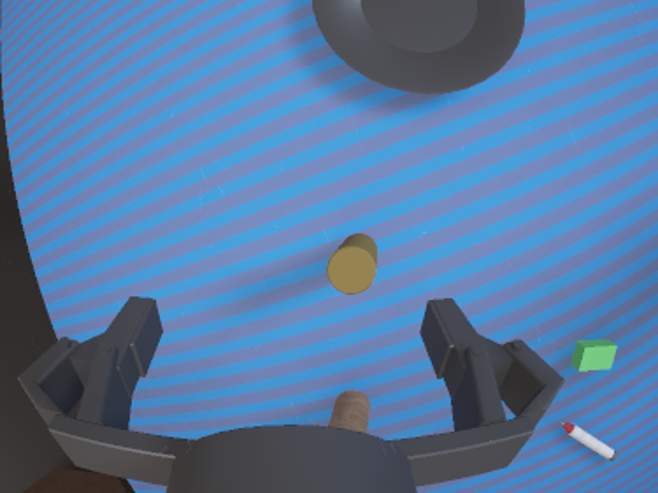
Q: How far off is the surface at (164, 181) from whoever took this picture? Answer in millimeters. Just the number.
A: 283
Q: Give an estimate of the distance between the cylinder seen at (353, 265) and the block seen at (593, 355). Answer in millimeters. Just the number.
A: 211
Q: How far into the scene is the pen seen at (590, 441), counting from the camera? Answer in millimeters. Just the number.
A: 252
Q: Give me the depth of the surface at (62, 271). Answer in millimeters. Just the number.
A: 312
